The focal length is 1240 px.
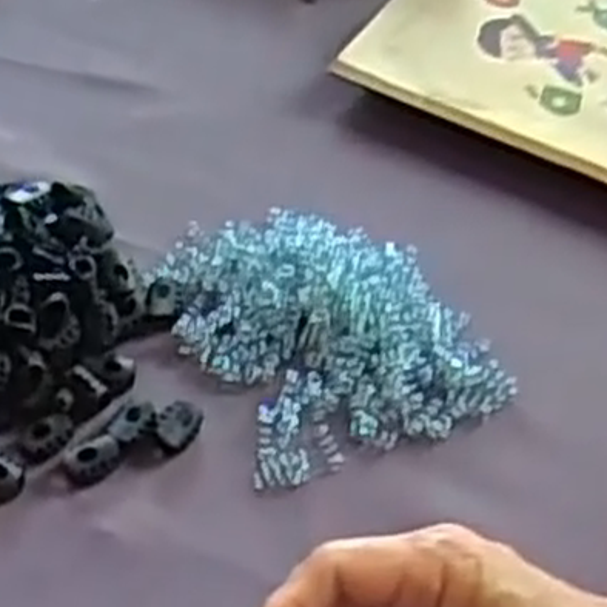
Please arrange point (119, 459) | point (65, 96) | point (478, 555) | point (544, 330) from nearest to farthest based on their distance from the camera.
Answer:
1. point (478, 555)
2. point (119, 459)
3. point (544, 330)
4. point (65, 96)

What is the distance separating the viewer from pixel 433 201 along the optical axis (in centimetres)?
59.3

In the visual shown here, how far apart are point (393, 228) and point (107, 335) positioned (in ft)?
0.498

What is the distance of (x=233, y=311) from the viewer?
21.00 inches

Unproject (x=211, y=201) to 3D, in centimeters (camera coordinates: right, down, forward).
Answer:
(-4.4, -4.9, 58.7)

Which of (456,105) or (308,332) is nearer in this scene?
(308,332)

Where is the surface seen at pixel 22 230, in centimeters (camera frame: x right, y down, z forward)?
(-12.3, -3.2, 53.4)

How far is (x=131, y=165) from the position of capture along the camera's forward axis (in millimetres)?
603

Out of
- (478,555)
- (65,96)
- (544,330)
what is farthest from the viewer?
(65,96)

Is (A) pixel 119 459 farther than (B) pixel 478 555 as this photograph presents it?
Yes

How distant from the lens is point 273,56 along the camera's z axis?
2.228 ft

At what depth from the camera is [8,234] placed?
0.530 meters

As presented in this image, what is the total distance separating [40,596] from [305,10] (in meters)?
0.371

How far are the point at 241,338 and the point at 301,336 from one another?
1.00 inches

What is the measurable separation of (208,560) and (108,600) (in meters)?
0.041

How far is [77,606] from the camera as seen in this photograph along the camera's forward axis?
0.450 m

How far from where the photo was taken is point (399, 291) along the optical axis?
1.771 ft

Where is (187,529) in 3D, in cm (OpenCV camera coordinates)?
(-4.5, 8.7, 47.4)

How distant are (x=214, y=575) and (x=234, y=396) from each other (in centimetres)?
8.1

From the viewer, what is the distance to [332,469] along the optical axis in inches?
19.54

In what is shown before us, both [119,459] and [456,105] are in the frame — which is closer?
[119,459]

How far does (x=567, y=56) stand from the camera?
637 mm

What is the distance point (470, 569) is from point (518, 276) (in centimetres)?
20.6
